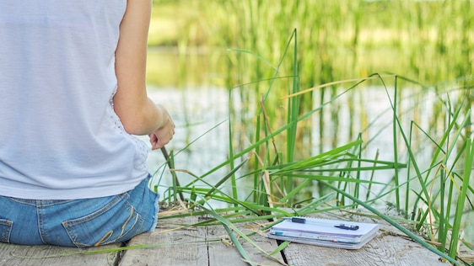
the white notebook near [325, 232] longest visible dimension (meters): 0.2
